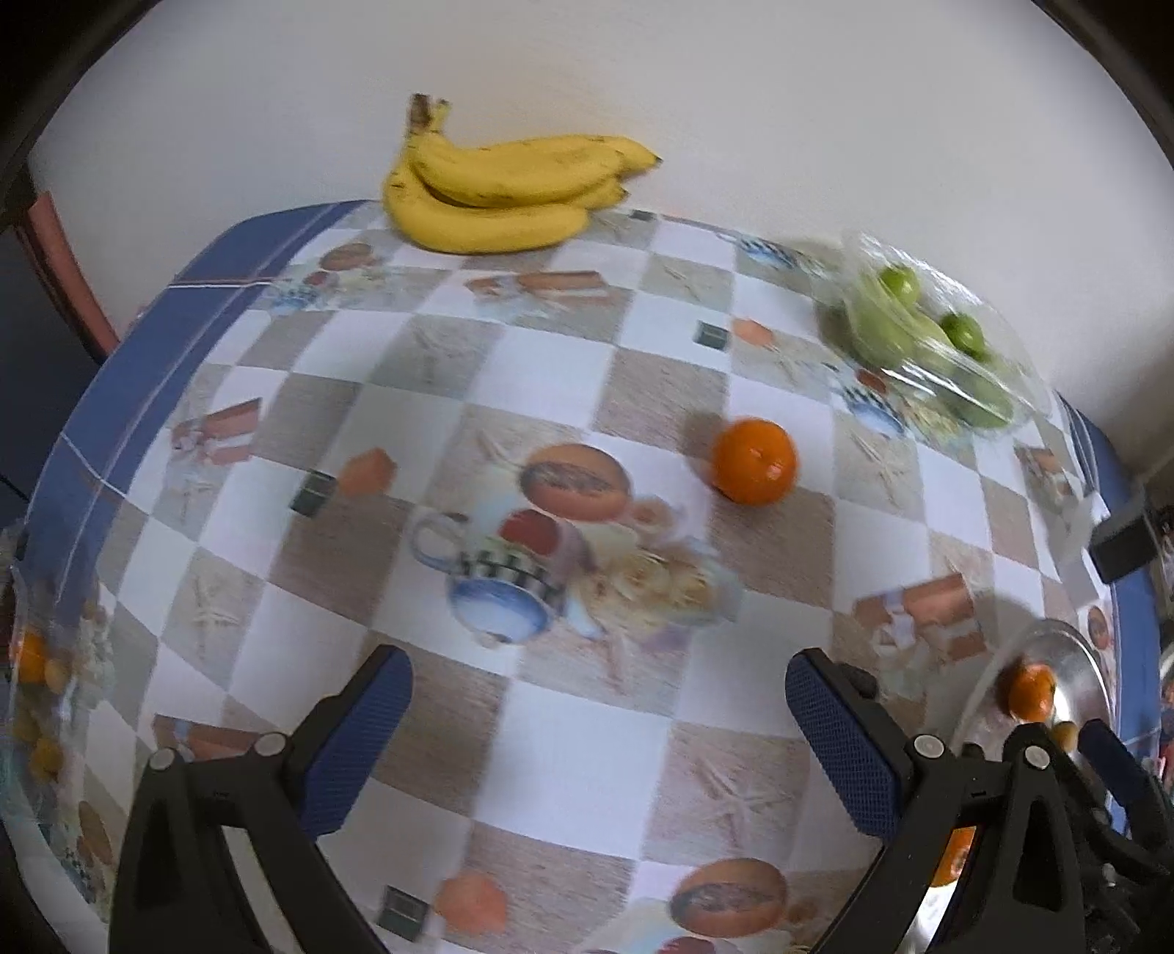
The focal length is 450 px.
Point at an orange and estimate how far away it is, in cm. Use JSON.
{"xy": [756, 461], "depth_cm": 18.6}
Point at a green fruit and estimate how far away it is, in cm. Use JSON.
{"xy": [899, 279], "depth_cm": 26.0}
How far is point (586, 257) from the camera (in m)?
0.297
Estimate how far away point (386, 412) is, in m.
0.224
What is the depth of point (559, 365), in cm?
24.1
